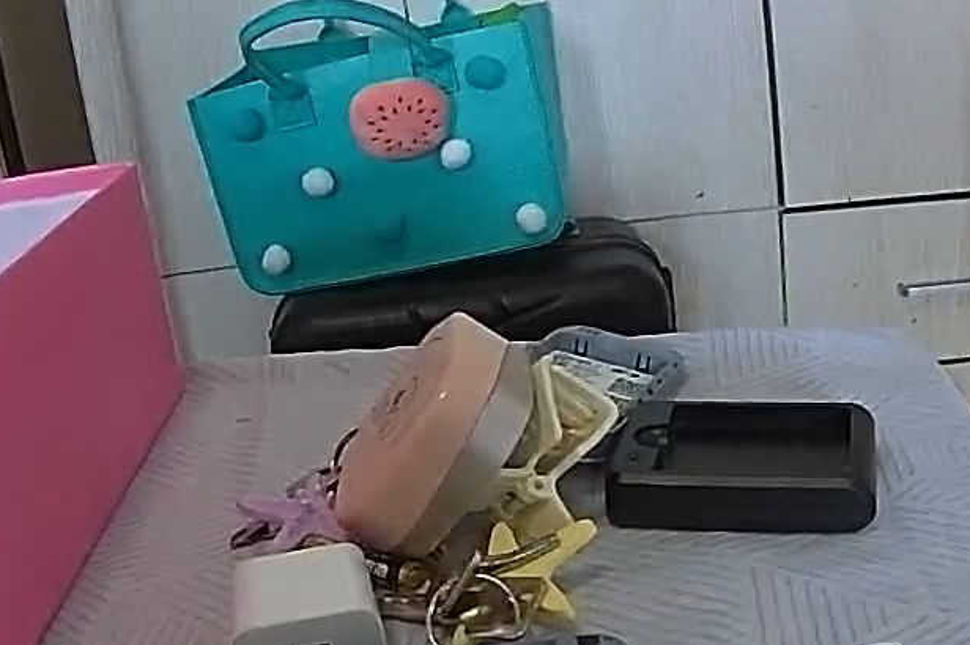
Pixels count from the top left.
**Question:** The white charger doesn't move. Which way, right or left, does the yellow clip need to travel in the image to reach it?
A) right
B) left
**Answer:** B

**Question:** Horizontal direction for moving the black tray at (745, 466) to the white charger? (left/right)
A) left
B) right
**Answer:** A

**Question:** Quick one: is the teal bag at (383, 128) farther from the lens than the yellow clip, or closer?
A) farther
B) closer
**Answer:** A

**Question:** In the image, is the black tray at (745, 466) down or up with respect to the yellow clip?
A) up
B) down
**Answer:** A

